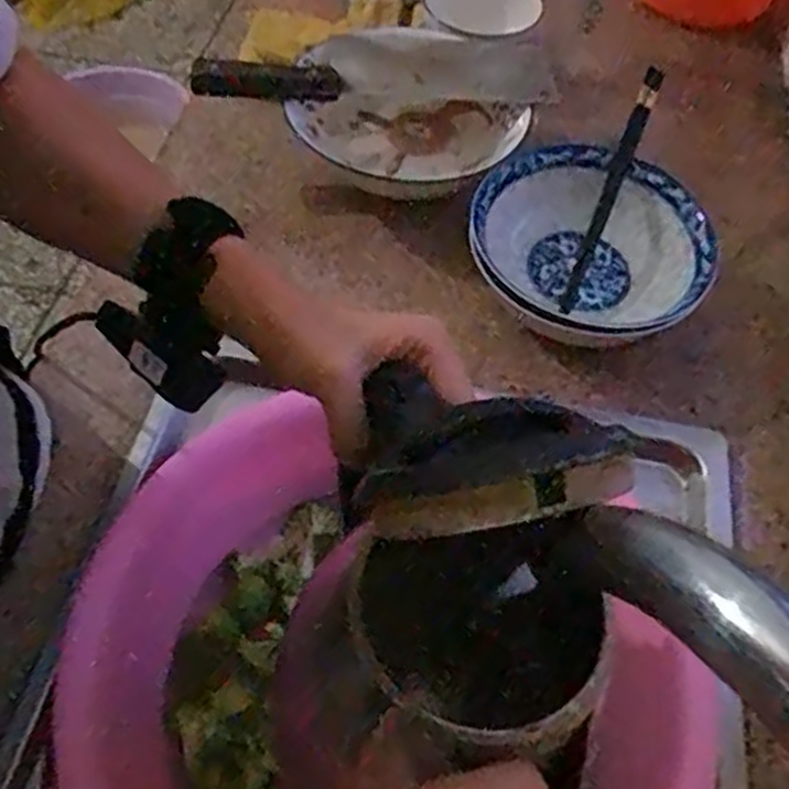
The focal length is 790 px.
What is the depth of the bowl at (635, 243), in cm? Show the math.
Endpoints: (468, 244), (718, 244)
Actual span ≈ 18.8 cm
Span in the image = 718 - 468 = 250 px
Depth = focal length × actual span / span in the image = 790 × 18.8 / 250 = 59.4 cm
